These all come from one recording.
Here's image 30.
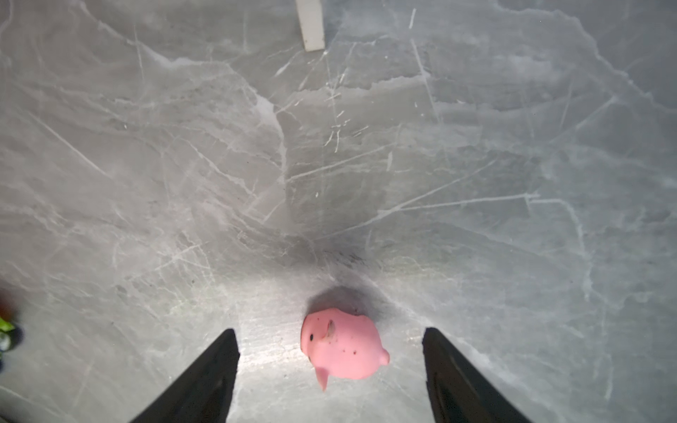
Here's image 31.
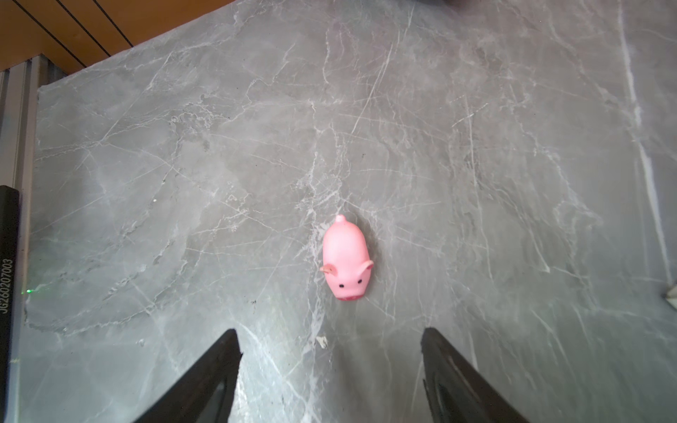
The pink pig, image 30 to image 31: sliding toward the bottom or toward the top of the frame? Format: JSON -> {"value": "toward the top"}
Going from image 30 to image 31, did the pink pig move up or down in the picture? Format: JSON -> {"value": "up"}
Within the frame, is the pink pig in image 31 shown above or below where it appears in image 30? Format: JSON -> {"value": "above"}
